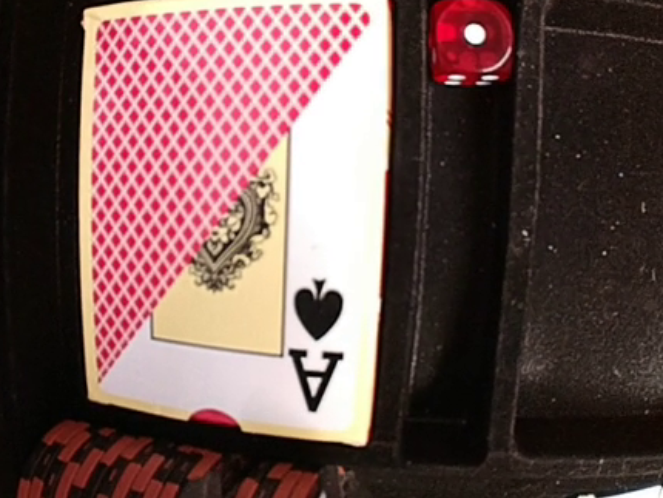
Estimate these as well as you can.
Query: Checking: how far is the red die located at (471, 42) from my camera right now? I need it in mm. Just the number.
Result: 96
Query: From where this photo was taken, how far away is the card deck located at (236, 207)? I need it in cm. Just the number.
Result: 10.0
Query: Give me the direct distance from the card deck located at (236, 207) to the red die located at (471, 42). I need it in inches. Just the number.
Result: 2.2
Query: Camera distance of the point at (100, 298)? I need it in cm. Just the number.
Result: 10.7
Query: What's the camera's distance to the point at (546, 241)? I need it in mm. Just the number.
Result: 113
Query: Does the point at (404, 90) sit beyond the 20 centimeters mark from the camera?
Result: No.
